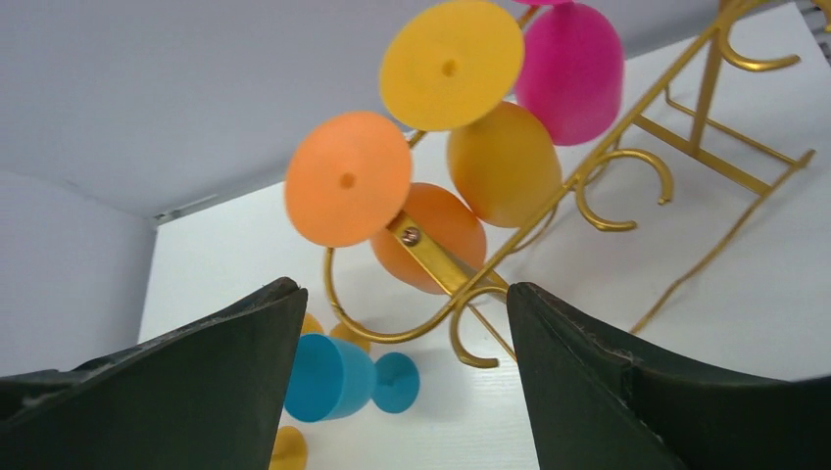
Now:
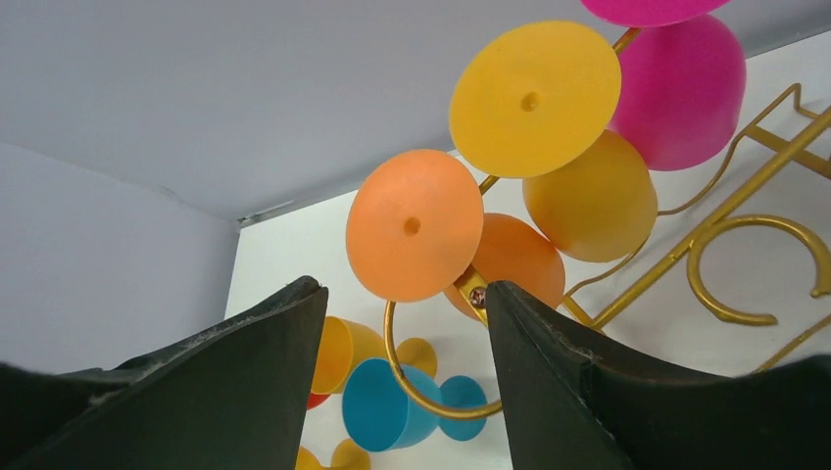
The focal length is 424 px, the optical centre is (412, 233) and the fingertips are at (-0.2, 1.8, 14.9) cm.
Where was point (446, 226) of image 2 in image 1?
[379, 178]
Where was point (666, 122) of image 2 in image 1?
[565, 98]
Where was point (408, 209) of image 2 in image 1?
[344, 164]
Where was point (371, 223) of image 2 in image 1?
[310, 180]
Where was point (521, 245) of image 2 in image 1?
[448, 210]
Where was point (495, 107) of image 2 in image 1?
[420, 72]
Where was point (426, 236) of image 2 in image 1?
[361, 188]
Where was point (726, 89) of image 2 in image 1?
[610, 71]
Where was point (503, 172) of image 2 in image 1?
[429, 127]
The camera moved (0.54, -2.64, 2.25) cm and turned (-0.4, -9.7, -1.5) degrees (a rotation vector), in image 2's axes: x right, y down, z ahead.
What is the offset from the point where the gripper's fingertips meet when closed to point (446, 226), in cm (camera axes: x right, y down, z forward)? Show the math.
Same point in image 1: (379, 178)
Lens distortion: small
Without the rotation = (379, 178) rotated by (0.4, 9.7, 1.5) degrees = (452, 175)
Parallax in y = 175 − 226 = -51 px
Pixels from centre = 175 − 233 = -58 px
Depth = (focal length × move down − pixels from centre × move ahead) / parallax = (424 × (-2.64) − (-58) × 2.25) / (-51) = (-1119.36 − (-130.5)) / (-51) = -988.86 / (-51) = 19.4 cm
Right of the camera = (x − centre x) × depth / focal length = (446 − 412) × 19.4 / 424 = 1.6 cm
Down from the camera = (y − centre y) × depth / focal length = (226 − 233) × 19.4 / 424 = -0.3 cm
Offset = (right, down, depth) − fingertips = (1.6, -0.3, 19.4) − (-0.2, 1.8, 14.9) = (1.8, -2.1, 4.5) cm
Between the fingers? no
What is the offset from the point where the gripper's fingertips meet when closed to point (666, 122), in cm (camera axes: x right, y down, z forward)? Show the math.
Same point in image 1: (565, 98)
Lens distortion: small
Without the rotation = (565, 98) rotated by (0.4, 9.7, 1.5) degrees = (657, 89)
Parallax in y = 89 − 122 = -33 px
Pixels from centre = 89 − 233 = -144 px
Depth = (focal length × move down − pixels from centre × move ahead) / parallax = (424 × (-2.64) − (-144) × 2.25) / (-33) = (-1119.36 − (-324)) / (-33) = -795.36 / (-33) = 24.1 cm
Right of the camera ≈ 14.6 cm
Down from the camera ≈ -6.3 cm
Offset = (right, down, depth) − fingertips = (14.6, -6.3, 24.1) − (-0.2, 1.8, 14.9) = (14.8, -8.1, 9.2) cm
Between the fingers? no
